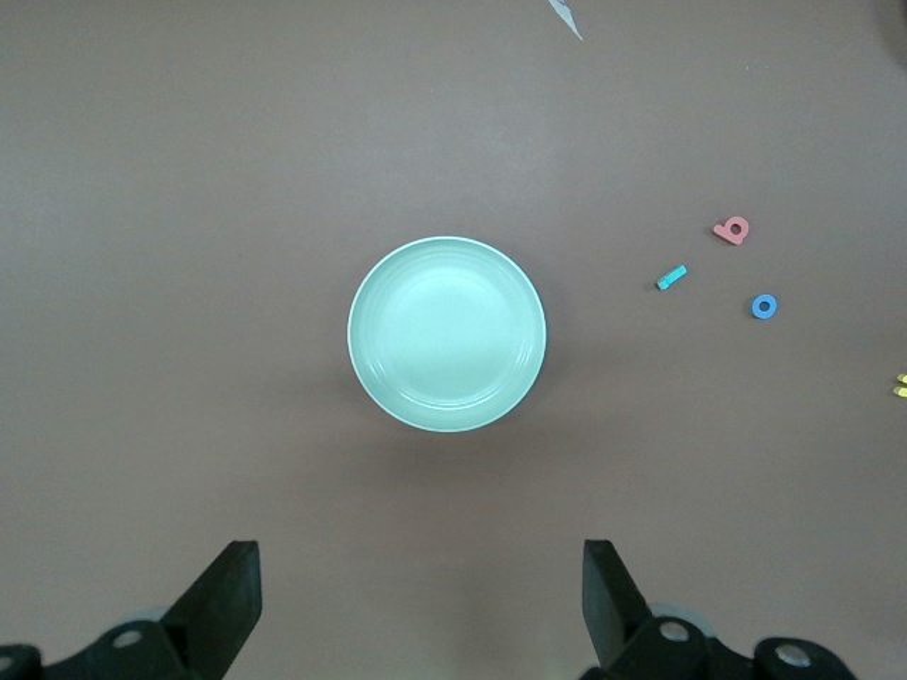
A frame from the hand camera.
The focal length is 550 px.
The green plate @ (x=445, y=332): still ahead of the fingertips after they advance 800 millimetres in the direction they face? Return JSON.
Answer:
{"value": false}
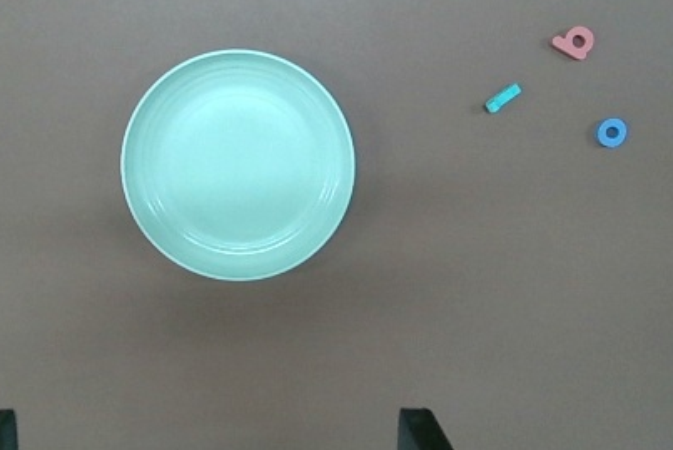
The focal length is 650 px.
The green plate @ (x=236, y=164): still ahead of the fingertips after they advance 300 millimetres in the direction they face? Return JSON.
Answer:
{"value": true}
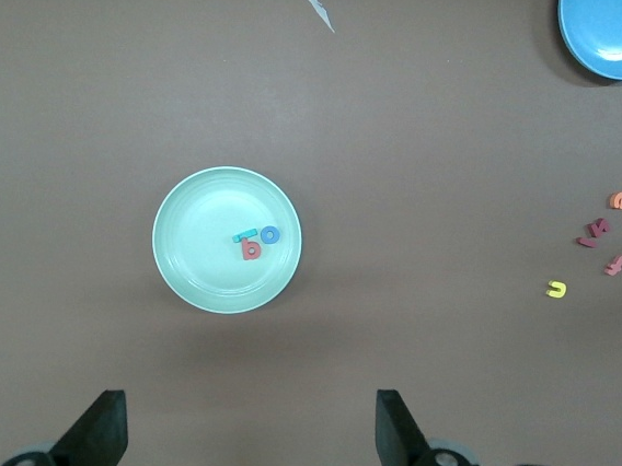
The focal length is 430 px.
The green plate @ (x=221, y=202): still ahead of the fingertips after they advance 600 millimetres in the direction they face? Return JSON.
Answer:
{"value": false}
